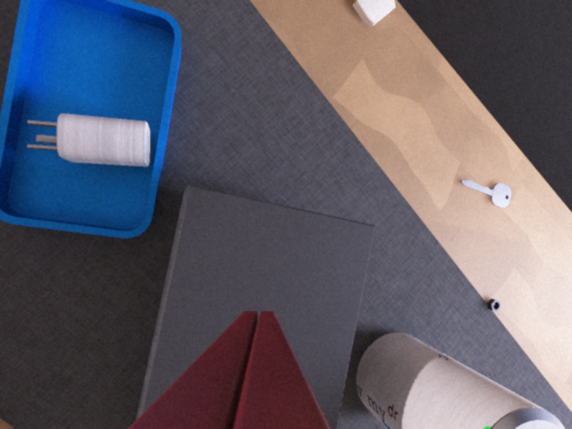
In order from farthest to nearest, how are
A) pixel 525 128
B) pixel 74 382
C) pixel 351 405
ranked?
pixel 525 128
pixel 351 405
pixel 74 382

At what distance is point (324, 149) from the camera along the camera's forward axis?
0.902 feet

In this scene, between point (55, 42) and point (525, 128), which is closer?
point (55, 42)

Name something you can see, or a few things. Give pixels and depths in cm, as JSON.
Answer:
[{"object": "nut", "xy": [495, 303], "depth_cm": 32.5}, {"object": "tray", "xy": [88, 79], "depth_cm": 22.5}, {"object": "plug", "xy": [97, 139], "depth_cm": 19.5}, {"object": "box", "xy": [261, 274], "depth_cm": 17.2}, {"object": "can", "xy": [437, 391], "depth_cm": 21.3}, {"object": "key", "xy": [493, 193], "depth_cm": 31.9}]

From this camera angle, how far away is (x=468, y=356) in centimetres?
31.9

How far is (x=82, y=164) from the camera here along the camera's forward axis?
0.226 metres

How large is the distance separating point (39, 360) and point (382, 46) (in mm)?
321

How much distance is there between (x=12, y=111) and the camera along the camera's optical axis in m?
0.203

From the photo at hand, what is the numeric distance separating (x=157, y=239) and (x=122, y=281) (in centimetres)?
3.4

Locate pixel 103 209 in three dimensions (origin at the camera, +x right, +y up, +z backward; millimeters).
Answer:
(-114, 3, -230)

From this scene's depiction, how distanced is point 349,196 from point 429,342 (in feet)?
0.468

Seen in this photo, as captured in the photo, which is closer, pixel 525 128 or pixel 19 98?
pixel 19 98

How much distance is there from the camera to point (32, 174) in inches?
8.58

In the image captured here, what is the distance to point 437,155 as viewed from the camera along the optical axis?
305 mm

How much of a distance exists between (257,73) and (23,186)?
0.537 feet

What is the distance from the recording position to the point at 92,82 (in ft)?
0.741

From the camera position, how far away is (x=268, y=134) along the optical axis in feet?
0.860

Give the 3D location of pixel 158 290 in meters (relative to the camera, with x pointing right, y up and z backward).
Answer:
(-0.084, -0.051, -0.243)
